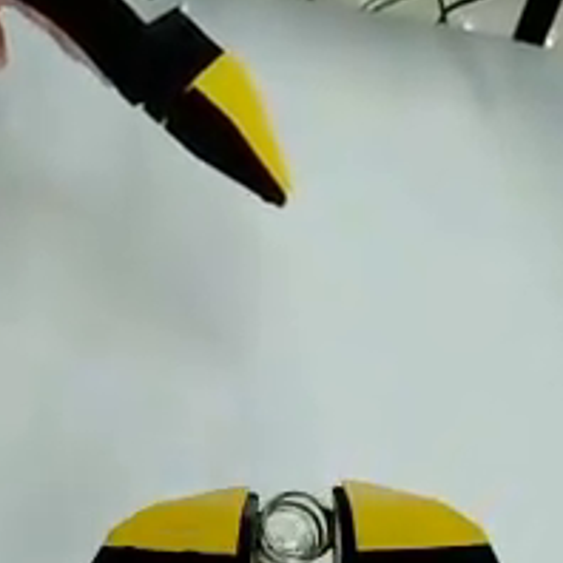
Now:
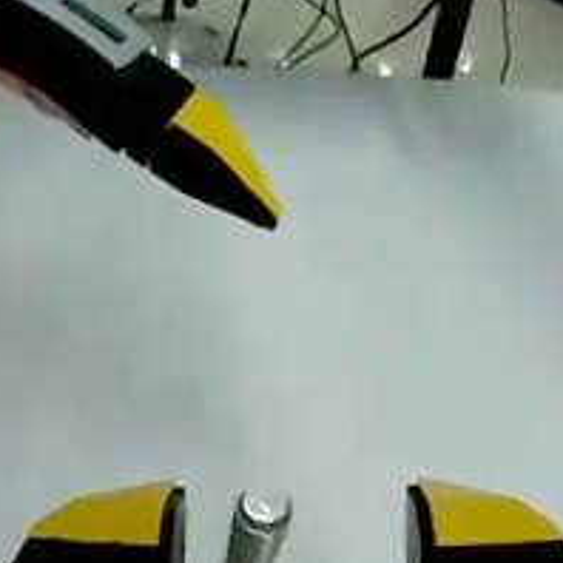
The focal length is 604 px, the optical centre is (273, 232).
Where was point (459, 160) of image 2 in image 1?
[534, 133]
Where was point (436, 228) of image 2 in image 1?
[501, 203]
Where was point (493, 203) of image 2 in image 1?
out of view
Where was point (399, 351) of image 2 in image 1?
[440, 334]
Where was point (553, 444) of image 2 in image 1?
out of view
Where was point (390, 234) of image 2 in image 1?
[451, 202]
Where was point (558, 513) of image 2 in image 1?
out of view
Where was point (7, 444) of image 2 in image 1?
out of view
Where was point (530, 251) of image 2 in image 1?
out of view
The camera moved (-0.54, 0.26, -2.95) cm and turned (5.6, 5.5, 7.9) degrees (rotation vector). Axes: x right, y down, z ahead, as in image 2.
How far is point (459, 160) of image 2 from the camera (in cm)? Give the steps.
In image 1: (534, 133)
Lens distortion: too large to triangulate
Depth by eye ≈ 42.0 cm
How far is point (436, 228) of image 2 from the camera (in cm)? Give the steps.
In image 1: (501, 203)
Lens distortion: too large to triangulate
Depth by eye ≈ 35.0 cm
